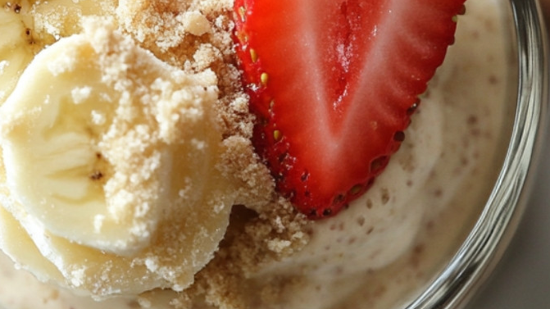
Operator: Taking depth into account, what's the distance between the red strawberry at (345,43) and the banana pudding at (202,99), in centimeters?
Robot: 1.9 cm
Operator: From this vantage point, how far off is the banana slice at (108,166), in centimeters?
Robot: 17.5 cm
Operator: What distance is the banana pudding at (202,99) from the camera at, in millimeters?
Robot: 176 mm
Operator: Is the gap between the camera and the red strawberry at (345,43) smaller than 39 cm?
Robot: yes
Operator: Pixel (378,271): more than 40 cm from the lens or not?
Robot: no
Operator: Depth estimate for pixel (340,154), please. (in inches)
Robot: 7.2 in
